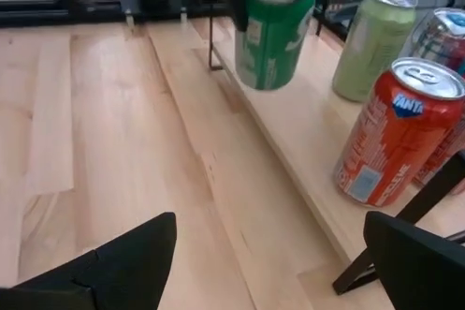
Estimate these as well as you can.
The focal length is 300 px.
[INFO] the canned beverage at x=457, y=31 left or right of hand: Right
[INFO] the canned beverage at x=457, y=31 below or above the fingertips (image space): Above
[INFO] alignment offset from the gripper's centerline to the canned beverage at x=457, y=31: Right by 17.9 cm, up by 7.8 cm
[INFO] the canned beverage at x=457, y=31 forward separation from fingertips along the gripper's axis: 20.2 cm
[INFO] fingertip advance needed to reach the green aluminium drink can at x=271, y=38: 17.1 cm
